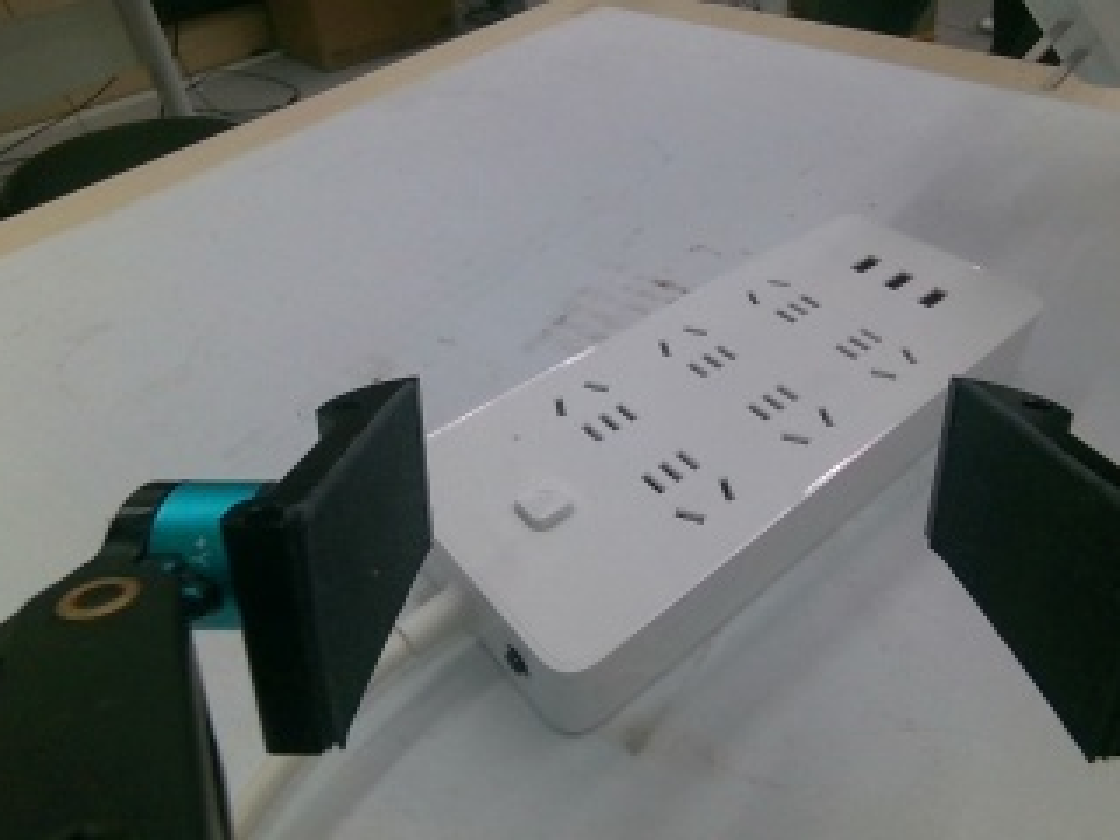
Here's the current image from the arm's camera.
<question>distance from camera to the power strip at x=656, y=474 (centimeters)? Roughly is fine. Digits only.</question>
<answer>21</answer>
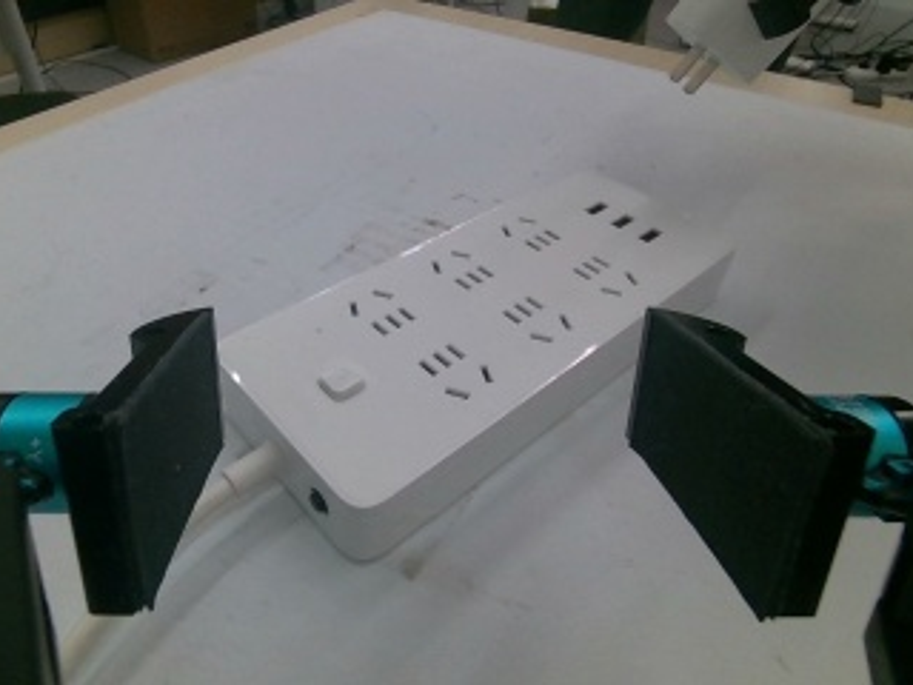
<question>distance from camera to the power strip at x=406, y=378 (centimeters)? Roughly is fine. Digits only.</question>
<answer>20</answer>
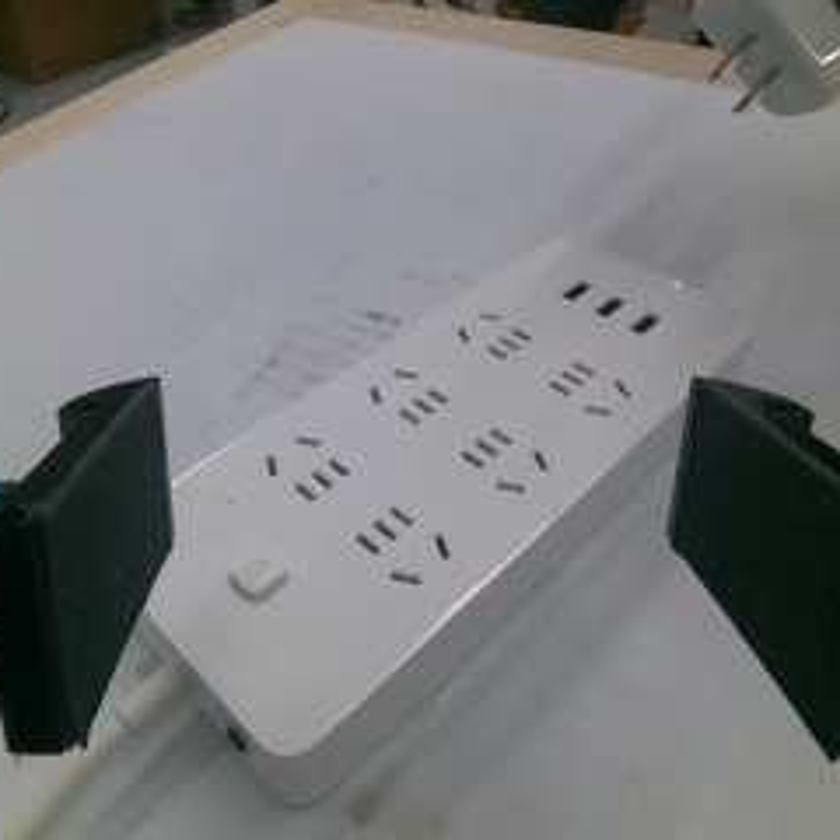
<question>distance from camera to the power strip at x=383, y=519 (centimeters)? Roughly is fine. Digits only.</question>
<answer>21</answer>
